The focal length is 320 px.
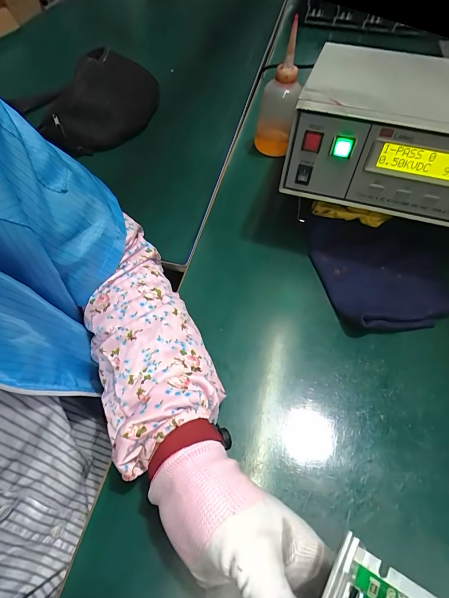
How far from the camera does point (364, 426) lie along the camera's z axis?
0.967 feet

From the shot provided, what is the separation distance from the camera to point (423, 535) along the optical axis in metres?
0.250

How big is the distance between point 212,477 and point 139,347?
11.1cm

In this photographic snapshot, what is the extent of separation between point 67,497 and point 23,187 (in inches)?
10.59

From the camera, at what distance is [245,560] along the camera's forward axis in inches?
6.66

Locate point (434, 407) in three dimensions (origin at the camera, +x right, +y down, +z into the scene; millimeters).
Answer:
(197, 102, 305)

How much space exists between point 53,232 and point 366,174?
0.297 metres

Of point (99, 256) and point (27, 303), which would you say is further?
point (99, 256)

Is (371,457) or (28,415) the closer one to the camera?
(28,415)

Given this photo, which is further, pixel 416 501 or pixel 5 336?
pixel 416 501

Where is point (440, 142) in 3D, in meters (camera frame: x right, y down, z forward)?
(0.197, -0.143, 0.295)

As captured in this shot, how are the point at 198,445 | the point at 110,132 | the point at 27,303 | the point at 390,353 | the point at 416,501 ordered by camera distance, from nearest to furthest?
the point at 198,445 → the point at 27,303 → the point at 416,501 → the point at 390,353 → the point at 110,132

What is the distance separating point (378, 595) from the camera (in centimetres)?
18.1

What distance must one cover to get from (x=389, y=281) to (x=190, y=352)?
24.4 cm

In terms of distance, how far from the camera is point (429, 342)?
34.1 cm

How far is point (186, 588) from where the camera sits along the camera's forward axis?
229 mm

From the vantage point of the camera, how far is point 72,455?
0.292 m

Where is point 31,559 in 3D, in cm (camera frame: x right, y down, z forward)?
(-16.4, 22.3, 27.7)

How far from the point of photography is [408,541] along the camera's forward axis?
0.248m

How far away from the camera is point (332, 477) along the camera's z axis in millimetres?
270

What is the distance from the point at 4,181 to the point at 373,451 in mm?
351

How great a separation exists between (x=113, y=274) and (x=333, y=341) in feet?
0.757

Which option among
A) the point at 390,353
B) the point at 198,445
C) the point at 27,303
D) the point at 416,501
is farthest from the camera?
the point at 390,353
